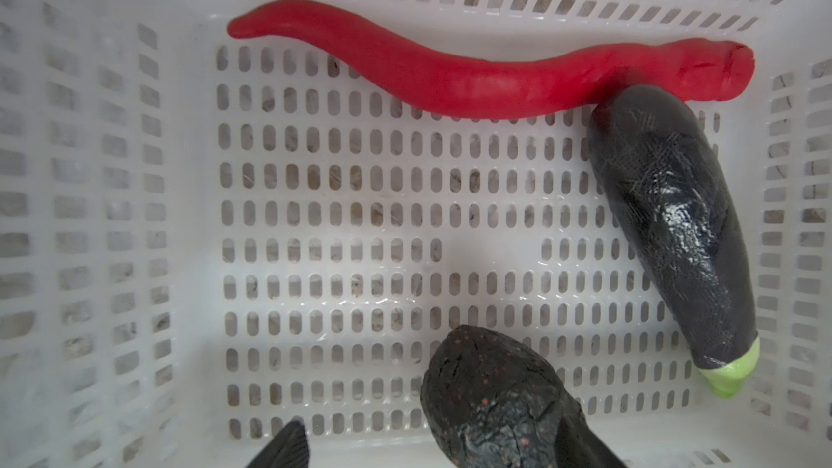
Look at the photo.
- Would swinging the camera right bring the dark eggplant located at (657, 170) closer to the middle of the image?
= yes
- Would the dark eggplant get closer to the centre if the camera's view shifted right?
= yes
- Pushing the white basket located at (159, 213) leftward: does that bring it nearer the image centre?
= no
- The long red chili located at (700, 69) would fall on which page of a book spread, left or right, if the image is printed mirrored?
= left
